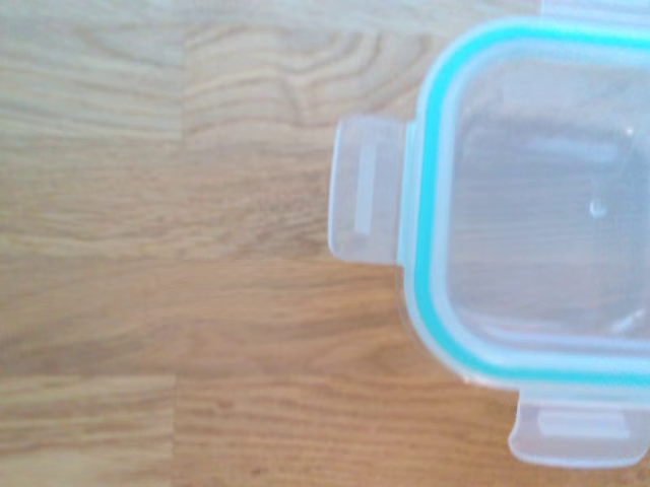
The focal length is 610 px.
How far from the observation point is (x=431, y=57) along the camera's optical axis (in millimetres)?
262

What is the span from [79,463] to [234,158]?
0.14 m

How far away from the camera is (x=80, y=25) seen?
0.817 ft

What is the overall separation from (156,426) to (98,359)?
3.5 cm

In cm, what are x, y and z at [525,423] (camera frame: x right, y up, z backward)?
(8.0, -7.4, -25.6)

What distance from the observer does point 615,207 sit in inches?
10.44

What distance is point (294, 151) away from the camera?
10.02 inches

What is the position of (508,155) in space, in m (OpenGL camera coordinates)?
(0.075, 0.039, -0.262)

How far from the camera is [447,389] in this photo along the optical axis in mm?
255

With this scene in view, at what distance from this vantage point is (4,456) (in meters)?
0.24

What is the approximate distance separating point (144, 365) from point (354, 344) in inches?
3.35

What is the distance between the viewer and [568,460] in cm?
25.6

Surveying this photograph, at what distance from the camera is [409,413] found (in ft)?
0.83

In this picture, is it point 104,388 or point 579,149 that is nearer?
point 104,388

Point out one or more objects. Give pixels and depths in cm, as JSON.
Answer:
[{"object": "lid", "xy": [538, 204], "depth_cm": 26.2}]

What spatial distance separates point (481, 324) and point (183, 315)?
124 millimetres
